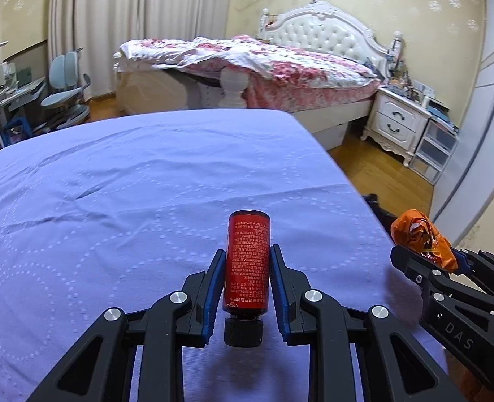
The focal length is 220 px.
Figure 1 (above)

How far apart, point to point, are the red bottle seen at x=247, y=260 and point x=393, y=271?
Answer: around 15.5 cm
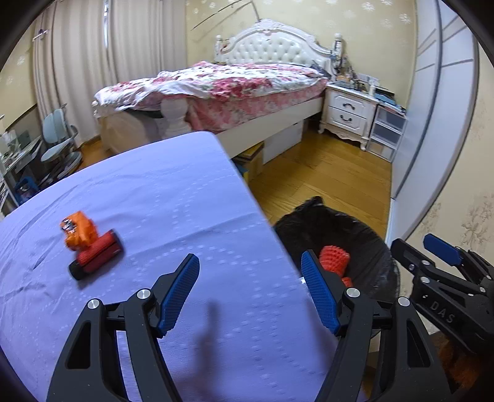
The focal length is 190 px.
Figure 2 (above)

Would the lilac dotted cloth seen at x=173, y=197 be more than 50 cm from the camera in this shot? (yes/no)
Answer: no
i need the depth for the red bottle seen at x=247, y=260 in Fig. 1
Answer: around 10.5 cm
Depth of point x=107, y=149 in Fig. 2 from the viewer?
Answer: around 170.4 cm
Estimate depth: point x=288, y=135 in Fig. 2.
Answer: around 138.8 cm
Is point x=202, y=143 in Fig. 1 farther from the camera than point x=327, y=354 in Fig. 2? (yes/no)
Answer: yes
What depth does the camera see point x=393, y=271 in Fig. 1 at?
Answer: around 16.7 cm
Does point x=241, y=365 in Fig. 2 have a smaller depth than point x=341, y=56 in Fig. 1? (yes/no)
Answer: yes
